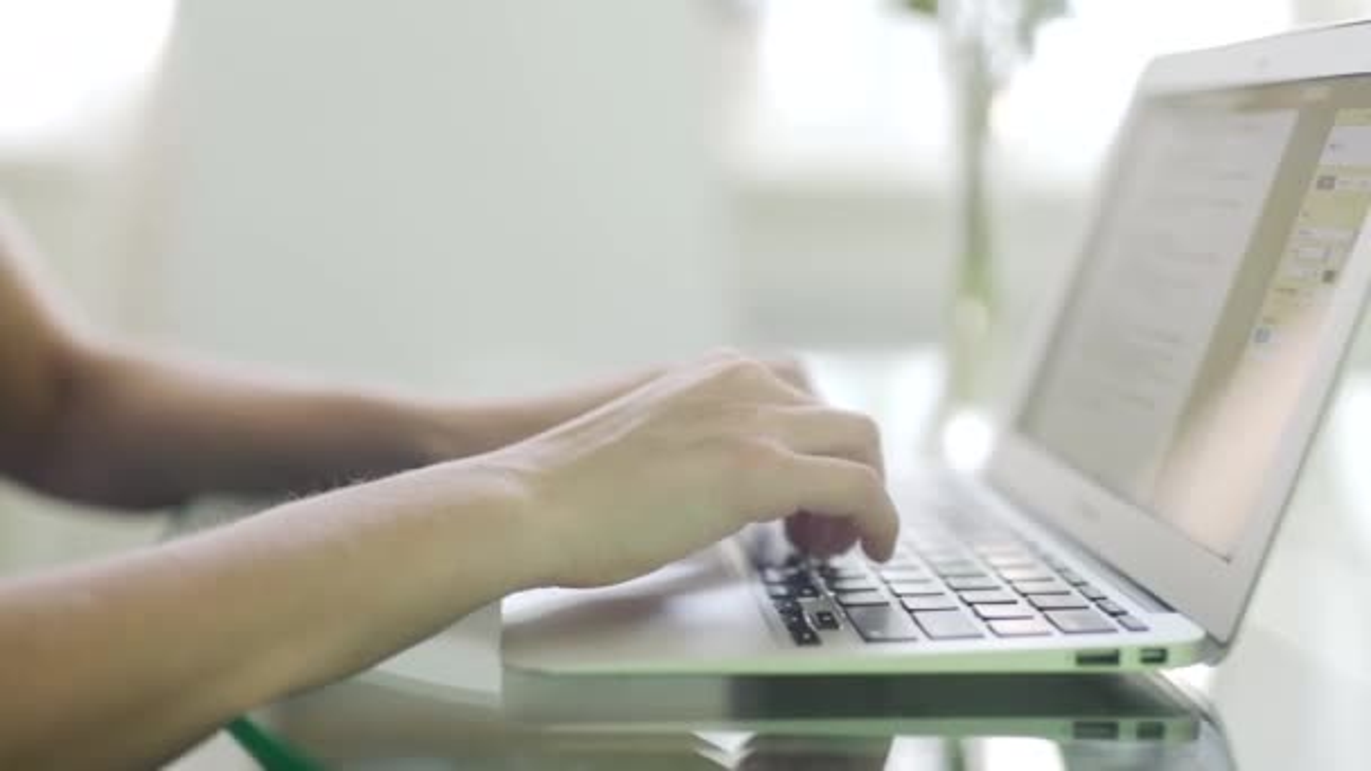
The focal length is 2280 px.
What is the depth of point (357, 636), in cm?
59.6
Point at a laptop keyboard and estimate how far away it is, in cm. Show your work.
Location: (943, 589)
Opposite edges: (763, 580), (1146, 630)
Apparent size = √((1146 - 763)² + (630 - 580)²) = 386 px
True size ≈ 11.3 cm
Depth = focal length · true size / apparent size = 2280 · 11.3 / 386 = 66.7 cm
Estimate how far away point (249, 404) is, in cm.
85.2
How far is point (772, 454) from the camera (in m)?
0.656
